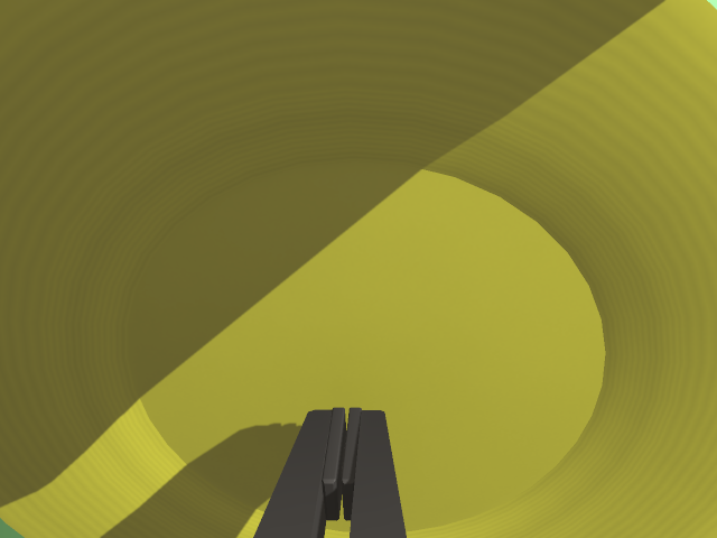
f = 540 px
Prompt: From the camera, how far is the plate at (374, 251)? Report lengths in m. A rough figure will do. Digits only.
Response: 0.10

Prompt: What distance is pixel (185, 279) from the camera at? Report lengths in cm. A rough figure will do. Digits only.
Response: 10

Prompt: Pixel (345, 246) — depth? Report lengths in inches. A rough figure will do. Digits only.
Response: 4

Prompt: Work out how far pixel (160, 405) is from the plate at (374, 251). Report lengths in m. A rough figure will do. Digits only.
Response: 0.06

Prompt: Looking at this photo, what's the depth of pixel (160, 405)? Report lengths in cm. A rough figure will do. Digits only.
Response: 12

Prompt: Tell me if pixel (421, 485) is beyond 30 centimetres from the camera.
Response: No

